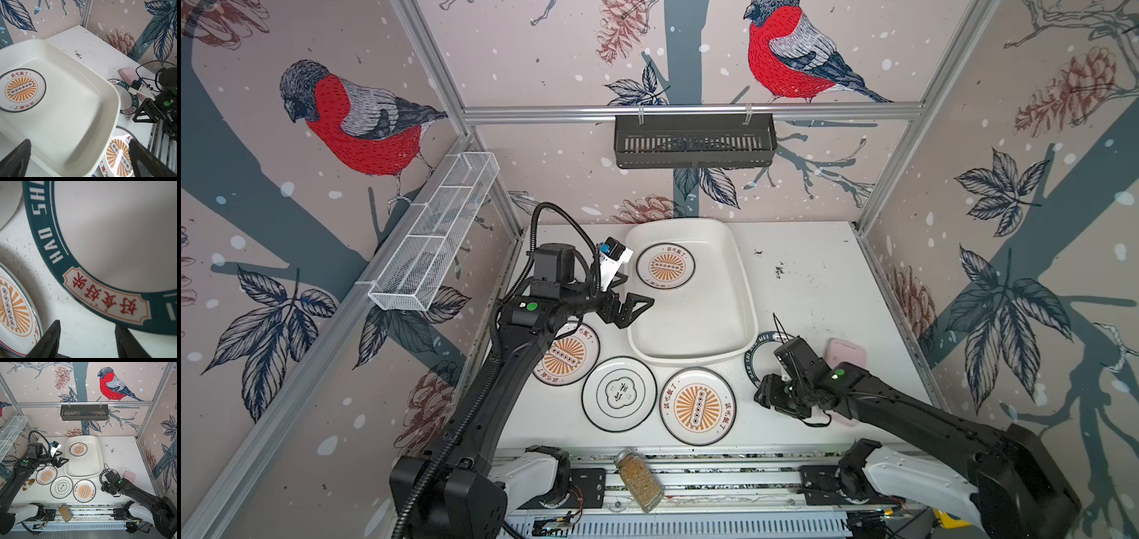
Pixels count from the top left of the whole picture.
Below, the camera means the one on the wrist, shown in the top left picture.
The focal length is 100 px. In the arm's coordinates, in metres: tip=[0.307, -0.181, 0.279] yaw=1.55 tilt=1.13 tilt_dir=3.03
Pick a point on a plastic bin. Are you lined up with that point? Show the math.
Plastic bin: at (76, 110)
Where the gripper would land if lowered vertically: (62, 161)
Error right in the picture ≈ 0.041 m
Error up in the picture ≈ 0.154 m
Picture right, in the arm's axes = (cos(yaw), sin(yaw)) = (cos(1.55), sin(1.55)) = (0.021, 1.000)
Picture up, in the arm's axes = (-sin(yaw), cos(yaw)) = (-1.000, 0.021)
Move = error right × picture right + error up × picture up = 0.041 × (0.021, 1.000) + 0.154 × (-1.000, 0.021) = (-0.153, 0.044) m
New position = tip + move = (0.307, -0.181) + (-0.153, 0.044) = (0.154, -0.137) m
Length of the move = √((-0.153)² + 0.044²) = 0.159 m
Lined up (within 0.02 m)? 0.159 ≥ 0.02, so no
